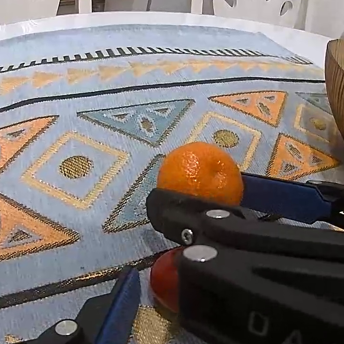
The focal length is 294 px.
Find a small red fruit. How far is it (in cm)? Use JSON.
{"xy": [165, 281], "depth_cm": 11.0}
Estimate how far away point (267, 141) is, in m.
0.209
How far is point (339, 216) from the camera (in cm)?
12.3
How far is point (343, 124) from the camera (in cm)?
19.0
